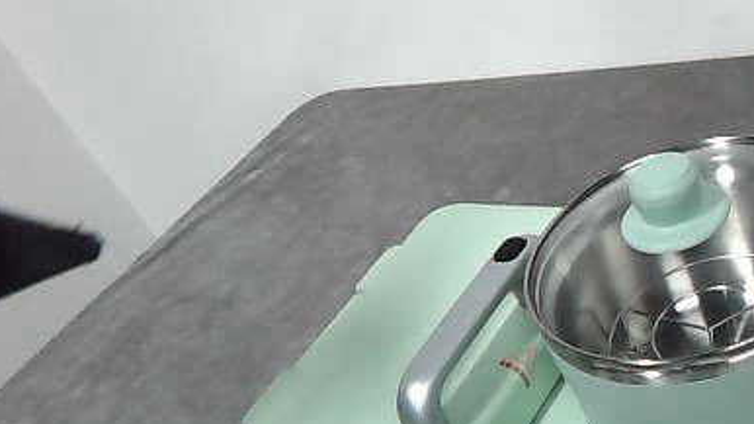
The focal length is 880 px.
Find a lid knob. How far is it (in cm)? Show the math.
Location: (678, 210)
Edge pixels: (631, 203), (729, 203)
Size in the image = 729 - 631 = 98 px
Physical size ≈ 4.4 cm
Depth = focal length · physical size / size in the image = 880 · 4.4 / 98 = 39.5 cm
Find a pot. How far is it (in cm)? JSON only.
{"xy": [717, 331], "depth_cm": 39.5}
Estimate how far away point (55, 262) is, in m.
0.35
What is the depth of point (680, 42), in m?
0.83
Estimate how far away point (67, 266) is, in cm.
36.2
